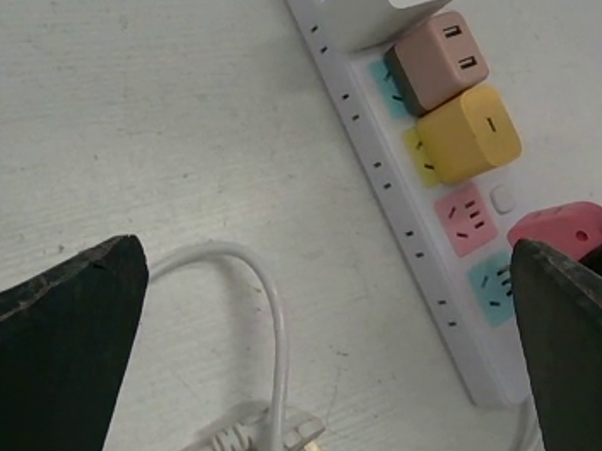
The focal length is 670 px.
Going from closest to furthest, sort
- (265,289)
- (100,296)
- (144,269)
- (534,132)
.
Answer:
(100,296)
(144,269)
(265,289)
(534,132)

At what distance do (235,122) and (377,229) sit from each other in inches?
3.90

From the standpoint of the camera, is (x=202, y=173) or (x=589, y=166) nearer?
(x=202, y=173)

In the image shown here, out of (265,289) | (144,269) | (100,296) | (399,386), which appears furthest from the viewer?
(399,386)

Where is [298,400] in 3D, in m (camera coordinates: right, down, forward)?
(-0.001, 0.087, 0.342)

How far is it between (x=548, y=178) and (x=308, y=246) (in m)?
0.187

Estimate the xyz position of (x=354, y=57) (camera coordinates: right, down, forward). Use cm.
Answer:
(2.9, -9.1, 35.8)

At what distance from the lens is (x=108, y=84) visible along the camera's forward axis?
1.089ft

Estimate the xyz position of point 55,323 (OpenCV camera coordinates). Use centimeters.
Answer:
(-3.9, 1.6, 11.1)

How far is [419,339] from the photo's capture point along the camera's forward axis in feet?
1.234

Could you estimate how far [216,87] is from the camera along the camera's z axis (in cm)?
35.5

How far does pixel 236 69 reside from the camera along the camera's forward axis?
1.188ft

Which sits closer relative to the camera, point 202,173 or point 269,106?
point 202,173

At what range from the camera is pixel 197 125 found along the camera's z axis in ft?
1.138

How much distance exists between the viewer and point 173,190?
336 mm

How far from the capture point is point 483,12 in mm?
446

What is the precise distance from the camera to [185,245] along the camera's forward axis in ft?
1.093

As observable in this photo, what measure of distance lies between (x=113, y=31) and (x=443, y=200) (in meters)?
0.193

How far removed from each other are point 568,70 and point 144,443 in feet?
1.226

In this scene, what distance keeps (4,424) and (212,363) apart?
0.234 metres

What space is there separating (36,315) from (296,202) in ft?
0.854

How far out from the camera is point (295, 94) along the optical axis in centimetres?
37.3
